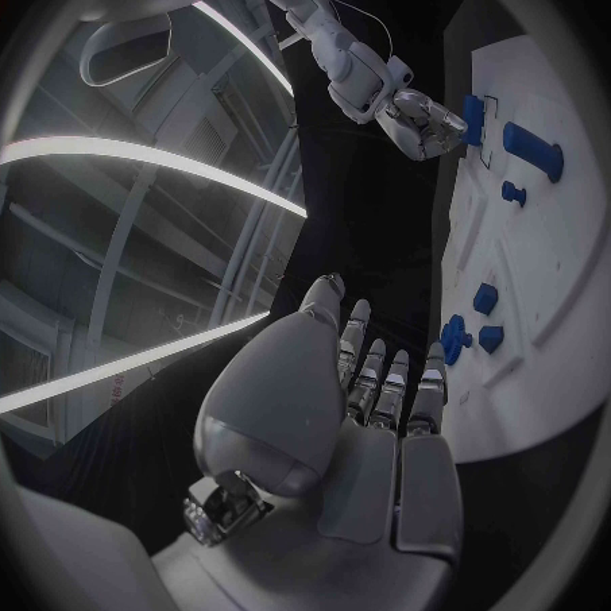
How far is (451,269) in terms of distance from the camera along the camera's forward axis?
0.263 m

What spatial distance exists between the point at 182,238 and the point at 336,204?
178.1 cm

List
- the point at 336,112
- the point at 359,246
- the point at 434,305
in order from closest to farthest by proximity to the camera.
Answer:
1. the point at 434,305
2. the point at 336,112
3. the point at 359,246

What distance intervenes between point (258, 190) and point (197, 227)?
0.935 m

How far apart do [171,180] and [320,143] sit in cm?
175.1

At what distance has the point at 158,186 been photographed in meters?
1.511

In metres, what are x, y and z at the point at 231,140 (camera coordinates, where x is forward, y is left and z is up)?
(2.118, 1.075, 1.933)

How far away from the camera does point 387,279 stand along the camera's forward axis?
124.2 cm

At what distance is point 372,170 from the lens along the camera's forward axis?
3.589 feet

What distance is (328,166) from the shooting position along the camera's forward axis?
4.320 ft

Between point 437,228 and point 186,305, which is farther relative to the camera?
point 186,305

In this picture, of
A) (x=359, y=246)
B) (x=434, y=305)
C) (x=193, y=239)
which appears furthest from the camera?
(x=193, y=239)

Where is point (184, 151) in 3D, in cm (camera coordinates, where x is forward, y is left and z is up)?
(166.4, 151.4, 154.8)

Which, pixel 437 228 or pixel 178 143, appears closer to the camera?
pixel 437 228

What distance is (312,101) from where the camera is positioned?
41.27 inches

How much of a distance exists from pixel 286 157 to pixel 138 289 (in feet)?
9.414

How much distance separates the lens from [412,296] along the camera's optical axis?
1.120m

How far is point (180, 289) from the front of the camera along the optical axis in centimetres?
204.5

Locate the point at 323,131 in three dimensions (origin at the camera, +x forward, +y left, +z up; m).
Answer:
(1.162, -0.142, 1.076)

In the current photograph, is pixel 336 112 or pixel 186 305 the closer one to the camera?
pixel 336 112

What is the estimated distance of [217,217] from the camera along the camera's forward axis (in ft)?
7.295

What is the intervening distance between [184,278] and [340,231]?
198.0cm

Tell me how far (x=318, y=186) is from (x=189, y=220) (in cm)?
165.0
